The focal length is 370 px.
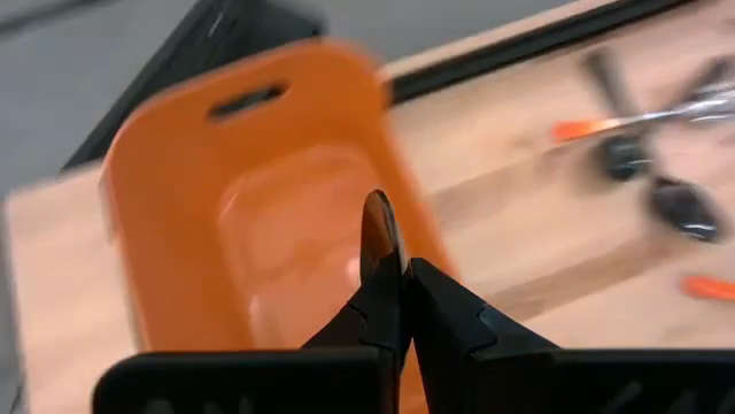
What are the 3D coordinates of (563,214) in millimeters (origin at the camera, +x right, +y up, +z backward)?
(174, -3, -335)

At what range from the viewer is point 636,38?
1.231 ft

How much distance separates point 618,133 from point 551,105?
67 mm

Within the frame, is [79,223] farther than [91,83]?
No

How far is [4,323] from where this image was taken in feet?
1.178

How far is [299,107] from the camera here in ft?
0.968

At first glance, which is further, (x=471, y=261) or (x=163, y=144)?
(x=471, y=261)

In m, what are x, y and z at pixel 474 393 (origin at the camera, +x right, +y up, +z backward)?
(0.016, -0.028, -0.057)

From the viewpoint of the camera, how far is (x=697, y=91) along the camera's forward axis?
35.7cm

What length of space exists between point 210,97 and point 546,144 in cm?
29.3

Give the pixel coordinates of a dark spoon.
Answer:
[379,234]

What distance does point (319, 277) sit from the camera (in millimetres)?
324

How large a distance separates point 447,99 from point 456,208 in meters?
0.111

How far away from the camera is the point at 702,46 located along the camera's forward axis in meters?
0.370

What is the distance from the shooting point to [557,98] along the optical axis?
0.362 m

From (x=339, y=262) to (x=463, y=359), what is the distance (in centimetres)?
27.0

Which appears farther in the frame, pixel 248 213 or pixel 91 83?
pixel 91 83

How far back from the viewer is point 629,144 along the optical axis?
33.9 cm
